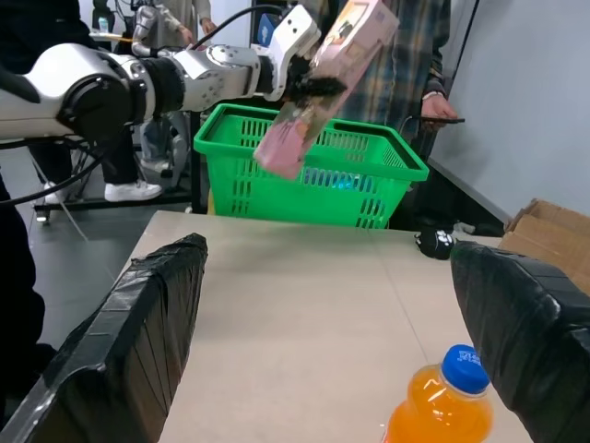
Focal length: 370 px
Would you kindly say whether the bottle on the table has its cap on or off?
Cap on
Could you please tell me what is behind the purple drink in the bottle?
The drink in the bottle is actually orange, not purple, and the tabletop is behind it.
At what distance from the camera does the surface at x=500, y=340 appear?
roughly 7.7 cm
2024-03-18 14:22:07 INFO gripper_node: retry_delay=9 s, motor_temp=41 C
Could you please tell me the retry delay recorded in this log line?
The retry delay recorded in the log line is 9 s.
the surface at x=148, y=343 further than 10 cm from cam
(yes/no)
no
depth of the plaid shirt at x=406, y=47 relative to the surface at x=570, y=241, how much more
roughly 46.0 cm
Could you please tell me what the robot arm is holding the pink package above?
The robot arm is holding the pink package above a green basket.
